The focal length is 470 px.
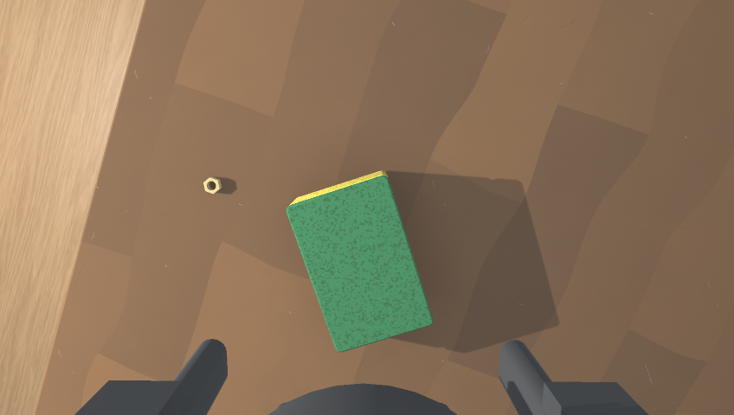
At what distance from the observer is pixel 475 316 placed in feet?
1.08

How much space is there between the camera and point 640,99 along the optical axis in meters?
0.30

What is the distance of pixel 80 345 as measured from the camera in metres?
0.33

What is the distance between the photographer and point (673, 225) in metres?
0.32

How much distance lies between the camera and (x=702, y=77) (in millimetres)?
300

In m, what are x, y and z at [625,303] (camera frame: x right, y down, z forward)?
(0.180, 0.067, 0.327)

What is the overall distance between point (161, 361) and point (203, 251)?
89 millimetres

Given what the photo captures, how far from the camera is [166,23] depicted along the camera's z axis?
295 mm

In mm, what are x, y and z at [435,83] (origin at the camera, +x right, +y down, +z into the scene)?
(44, -80, 301)

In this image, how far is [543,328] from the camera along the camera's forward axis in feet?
1.08

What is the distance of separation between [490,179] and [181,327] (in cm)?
23.7

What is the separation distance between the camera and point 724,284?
324 millimetres

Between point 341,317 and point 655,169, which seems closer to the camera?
point 341,317

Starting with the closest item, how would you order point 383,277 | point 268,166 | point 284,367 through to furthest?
point 383,277, point 268,166, point 284,367

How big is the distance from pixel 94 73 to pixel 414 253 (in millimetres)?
1040

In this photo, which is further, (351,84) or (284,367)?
(284,367)

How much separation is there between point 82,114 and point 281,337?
100.1 cm

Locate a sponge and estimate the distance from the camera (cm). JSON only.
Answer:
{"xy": [360, 261], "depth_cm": 28.4}

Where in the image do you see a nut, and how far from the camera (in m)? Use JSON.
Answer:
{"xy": [209, 188], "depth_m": 0.310}
